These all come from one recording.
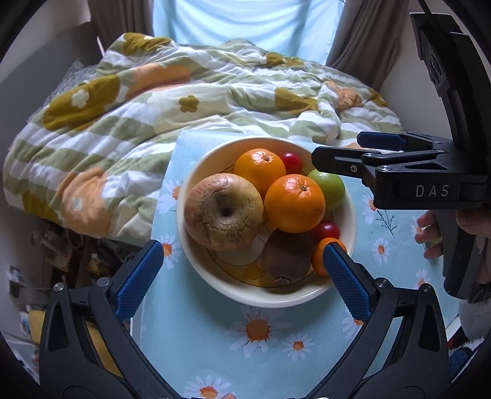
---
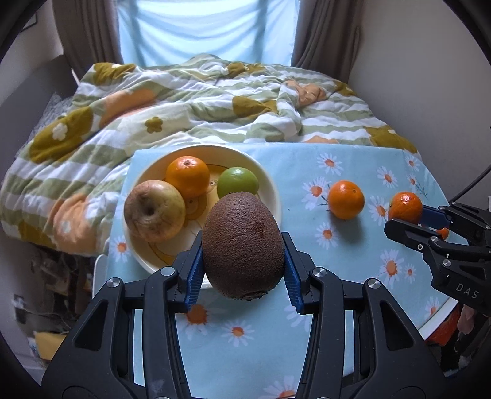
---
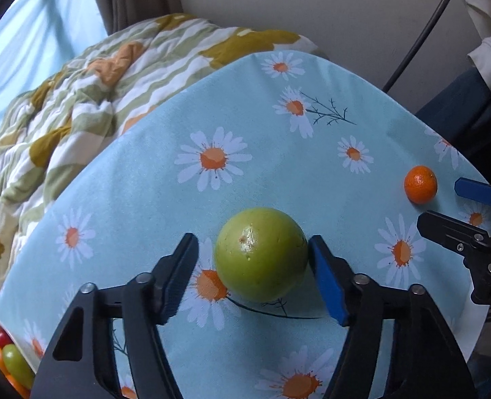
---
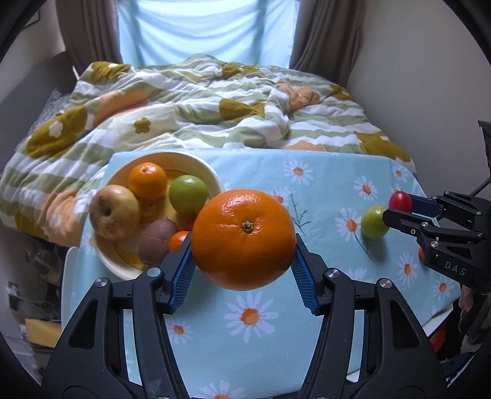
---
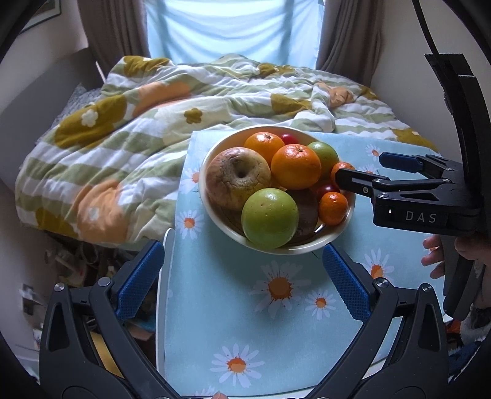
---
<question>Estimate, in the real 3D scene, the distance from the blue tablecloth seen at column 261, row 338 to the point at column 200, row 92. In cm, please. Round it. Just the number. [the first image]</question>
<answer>65</answer>
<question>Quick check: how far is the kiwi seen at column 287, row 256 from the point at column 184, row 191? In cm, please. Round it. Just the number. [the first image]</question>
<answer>12</answer>
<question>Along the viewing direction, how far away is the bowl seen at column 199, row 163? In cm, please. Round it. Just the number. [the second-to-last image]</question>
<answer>27</answer>
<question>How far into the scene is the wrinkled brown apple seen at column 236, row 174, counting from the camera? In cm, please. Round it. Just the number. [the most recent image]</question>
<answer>19</answer>
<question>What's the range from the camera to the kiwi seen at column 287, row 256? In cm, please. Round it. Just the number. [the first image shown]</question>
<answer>16</answer>
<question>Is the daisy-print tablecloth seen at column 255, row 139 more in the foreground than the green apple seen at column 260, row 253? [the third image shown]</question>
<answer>no</answer>
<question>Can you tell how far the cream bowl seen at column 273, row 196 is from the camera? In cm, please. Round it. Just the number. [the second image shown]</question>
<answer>23</answer>
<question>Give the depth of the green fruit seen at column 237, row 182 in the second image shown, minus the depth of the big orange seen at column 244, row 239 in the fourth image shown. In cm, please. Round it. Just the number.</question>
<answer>14</answer>
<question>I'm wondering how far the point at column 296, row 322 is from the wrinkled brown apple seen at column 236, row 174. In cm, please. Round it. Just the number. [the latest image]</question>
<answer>17</answer>
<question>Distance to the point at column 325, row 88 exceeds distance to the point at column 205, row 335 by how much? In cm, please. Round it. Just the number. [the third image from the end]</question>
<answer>9</answer>
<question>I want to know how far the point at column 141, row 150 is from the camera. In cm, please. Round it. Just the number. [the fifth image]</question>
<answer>55</answer>
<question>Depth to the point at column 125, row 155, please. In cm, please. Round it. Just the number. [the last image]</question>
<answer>53</answer>
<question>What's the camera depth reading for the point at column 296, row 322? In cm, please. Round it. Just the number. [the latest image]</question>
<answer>16</answer>
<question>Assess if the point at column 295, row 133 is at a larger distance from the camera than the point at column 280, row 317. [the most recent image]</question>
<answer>yes</answer>
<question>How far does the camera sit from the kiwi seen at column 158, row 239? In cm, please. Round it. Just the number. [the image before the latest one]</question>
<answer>19</answer>
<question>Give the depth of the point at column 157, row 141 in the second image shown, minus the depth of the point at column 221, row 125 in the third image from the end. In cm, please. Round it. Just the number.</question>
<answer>41</answer>
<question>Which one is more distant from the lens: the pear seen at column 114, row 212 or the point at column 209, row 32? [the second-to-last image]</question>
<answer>point at column 209, row 32</answer>
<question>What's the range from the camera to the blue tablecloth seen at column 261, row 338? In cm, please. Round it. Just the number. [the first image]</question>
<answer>15</answer>
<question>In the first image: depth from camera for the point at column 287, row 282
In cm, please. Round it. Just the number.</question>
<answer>16</answer>
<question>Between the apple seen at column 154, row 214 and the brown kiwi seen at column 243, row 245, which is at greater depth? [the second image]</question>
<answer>apple</answer>
